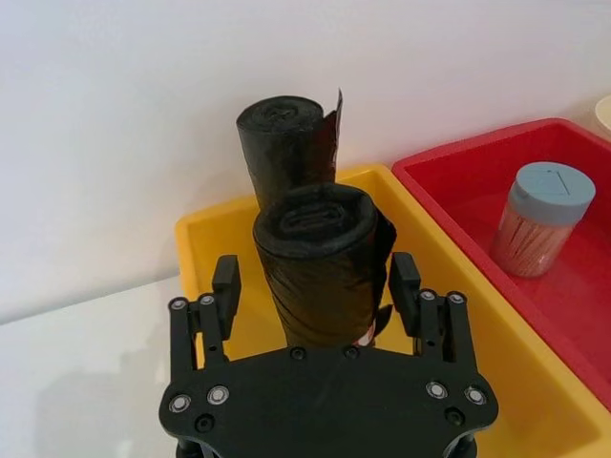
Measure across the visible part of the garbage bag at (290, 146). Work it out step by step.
Real size: about 5.5 cm
Endpoints: (246, 158), (338, 135)
Apparent size = sqrt((338 - 246)^2 + (158 - 135)^2) = 95 px
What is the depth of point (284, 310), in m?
0.163
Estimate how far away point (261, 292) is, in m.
0.334
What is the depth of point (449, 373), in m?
0.109
